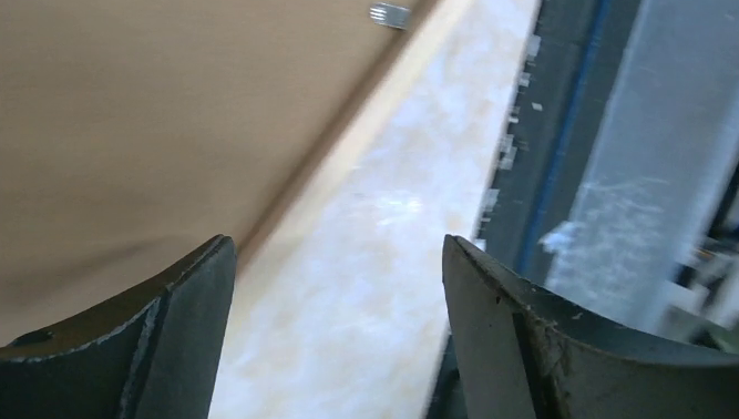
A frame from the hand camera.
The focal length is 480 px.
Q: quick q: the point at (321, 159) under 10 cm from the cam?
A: no
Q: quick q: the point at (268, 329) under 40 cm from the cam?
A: yes
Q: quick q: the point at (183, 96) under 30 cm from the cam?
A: yes
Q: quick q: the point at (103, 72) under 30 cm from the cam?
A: yes
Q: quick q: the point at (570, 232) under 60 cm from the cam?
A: yes
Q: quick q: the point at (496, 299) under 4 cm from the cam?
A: no
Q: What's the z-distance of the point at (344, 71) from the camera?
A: ~19.2 cm
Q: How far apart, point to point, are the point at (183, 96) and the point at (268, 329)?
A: ~11.4 cm
